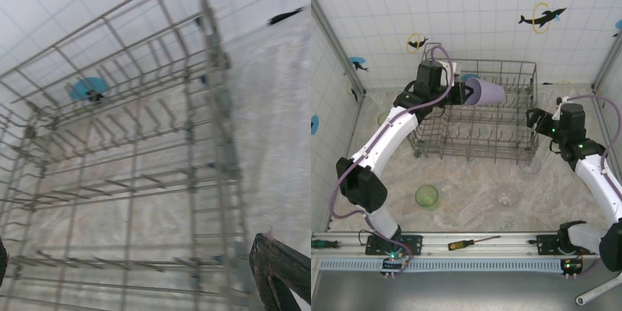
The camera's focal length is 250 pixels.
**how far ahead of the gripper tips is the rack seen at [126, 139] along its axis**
36.1cm

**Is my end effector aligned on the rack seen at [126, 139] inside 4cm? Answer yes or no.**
No

